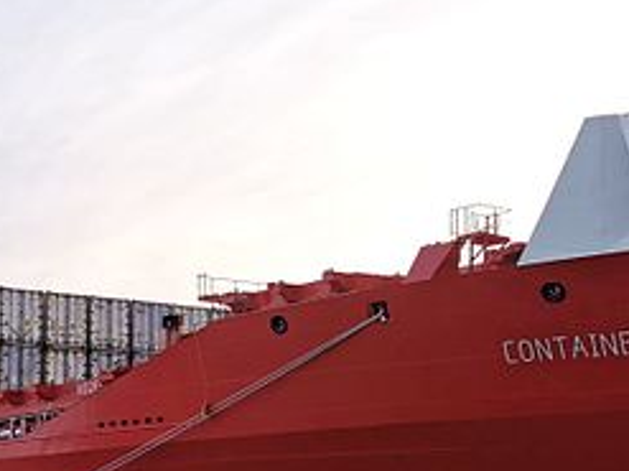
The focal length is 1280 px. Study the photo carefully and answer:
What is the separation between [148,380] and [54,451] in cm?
425

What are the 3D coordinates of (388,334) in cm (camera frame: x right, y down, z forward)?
(125, 169, 2164)

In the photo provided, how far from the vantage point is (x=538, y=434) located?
1980 centimetres

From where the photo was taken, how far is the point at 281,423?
2326 cm

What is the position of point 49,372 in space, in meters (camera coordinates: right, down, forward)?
(-7.53, 3.93, 36.29)

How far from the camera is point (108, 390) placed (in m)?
27.8

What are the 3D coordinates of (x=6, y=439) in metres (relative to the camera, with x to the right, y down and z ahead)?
(-7.78, 5.16, 32.13)

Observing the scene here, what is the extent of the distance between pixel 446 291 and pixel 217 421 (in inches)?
241

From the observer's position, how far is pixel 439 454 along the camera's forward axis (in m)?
21.0

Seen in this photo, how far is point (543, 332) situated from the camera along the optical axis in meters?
19.8

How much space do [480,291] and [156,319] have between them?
20.1 m

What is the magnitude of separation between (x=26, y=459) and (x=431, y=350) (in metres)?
13.7

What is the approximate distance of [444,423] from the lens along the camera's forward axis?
20.8 m

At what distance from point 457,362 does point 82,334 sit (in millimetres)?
18717

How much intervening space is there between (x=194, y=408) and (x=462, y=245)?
265 inches

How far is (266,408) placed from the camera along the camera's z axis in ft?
77.4

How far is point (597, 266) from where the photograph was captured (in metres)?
19.3

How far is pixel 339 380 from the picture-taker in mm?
22317
